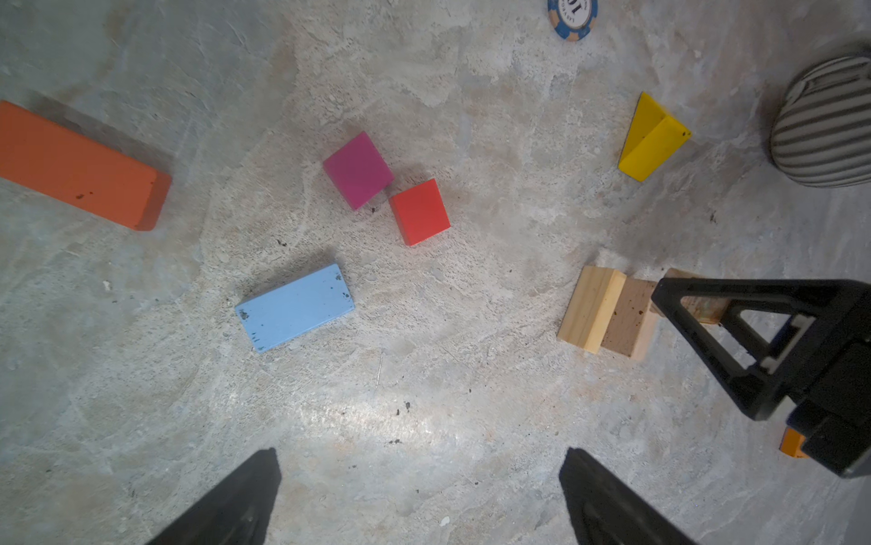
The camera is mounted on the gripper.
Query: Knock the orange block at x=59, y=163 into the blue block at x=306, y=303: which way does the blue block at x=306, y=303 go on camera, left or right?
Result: right
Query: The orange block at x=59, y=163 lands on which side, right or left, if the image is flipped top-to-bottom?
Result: left
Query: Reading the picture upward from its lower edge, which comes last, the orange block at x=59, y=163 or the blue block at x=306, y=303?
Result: the orange block
